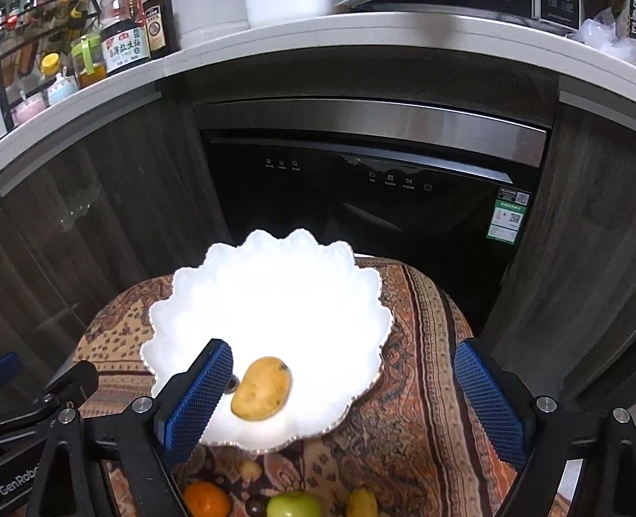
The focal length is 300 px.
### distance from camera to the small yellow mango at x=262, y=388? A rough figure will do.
28 centimetres

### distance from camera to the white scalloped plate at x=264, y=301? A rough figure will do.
40 centimetres

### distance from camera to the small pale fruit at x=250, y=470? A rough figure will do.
24 centimetres

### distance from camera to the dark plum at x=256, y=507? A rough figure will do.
20 centimetres

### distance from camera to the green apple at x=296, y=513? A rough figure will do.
18 centimetres

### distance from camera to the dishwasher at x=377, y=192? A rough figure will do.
44 centimetres

